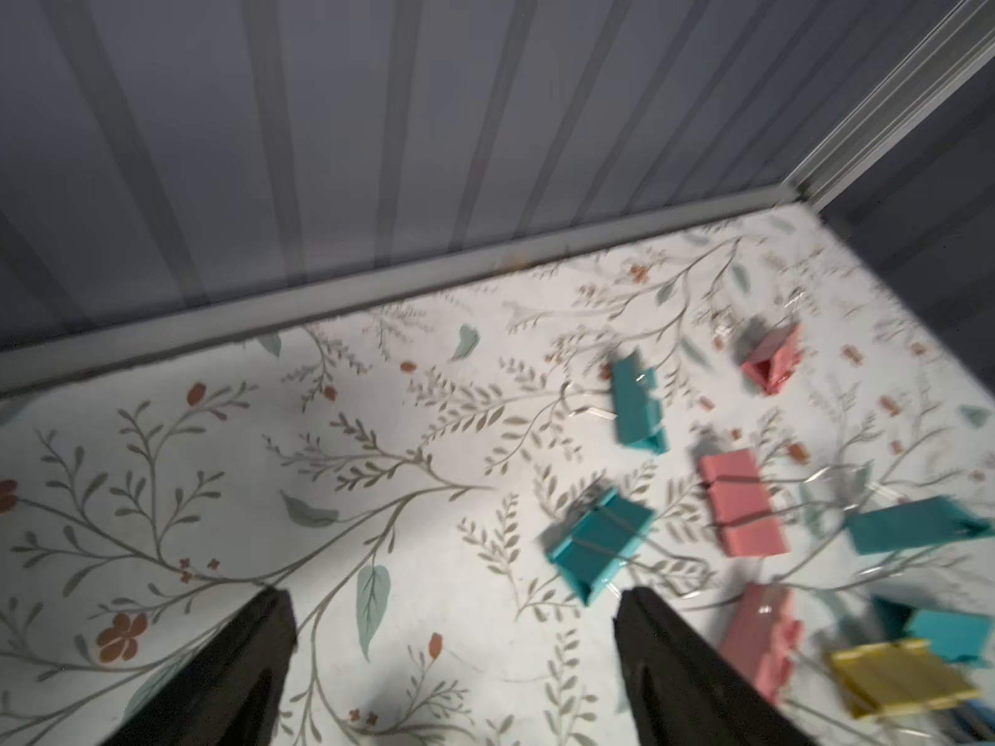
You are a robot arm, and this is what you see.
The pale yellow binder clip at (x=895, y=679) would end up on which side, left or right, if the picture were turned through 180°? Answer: left
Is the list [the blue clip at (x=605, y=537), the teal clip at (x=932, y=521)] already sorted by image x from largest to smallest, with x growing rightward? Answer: no
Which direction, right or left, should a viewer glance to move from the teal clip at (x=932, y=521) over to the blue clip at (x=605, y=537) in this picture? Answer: left
